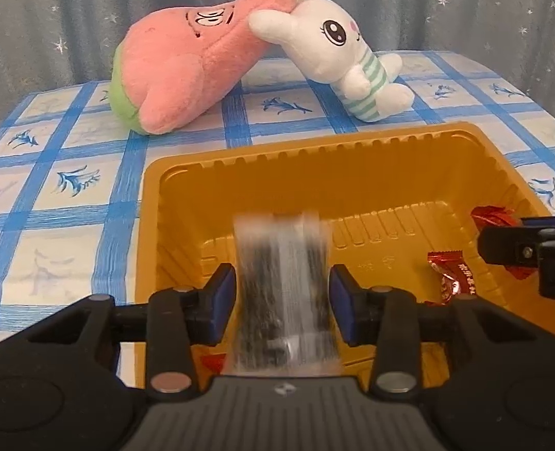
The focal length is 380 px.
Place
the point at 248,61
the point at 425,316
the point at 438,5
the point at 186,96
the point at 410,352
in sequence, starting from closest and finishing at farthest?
the point at 410,352
the point at 425,316
the point at 186,96
the point at 248,61
the point at 438,5

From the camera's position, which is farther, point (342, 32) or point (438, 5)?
point (438, 5)

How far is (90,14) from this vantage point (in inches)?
19.61

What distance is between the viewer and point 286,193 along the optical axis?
28.5 cm

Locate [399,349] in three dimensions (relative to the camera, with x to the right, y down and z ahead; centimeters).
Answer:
(2.5, 2.6, 7.4)

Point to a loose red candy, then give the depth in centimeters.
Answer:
(452, 276), 24.9 centimeters

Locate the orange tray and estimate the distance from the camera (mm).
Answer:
[274, 167], 272 mm

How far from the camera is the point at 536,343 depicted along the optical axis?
66 millimetres

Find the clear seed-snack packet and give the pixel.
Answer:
[283,291]

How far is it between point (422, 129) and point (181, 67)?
0.744 feet

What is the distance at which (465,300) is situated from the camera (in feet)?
0.299

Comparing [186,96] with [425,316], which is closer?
[425,316]

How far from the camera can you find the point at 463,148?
285 mm

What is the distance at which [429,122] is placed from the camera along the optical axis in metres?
0.420

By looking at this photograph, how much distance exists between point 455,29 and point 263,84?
0.444 metres

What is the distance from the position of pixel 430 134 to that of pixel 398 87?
0.369 feet

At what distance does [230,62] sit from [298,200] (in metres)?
0.180

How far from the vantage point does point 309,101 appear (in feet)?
1.509

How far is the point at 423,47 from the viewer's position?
648 mm

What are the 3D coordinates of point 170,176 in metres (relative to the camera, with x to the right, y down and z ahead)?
(-0.075, -0.033, 0.259)
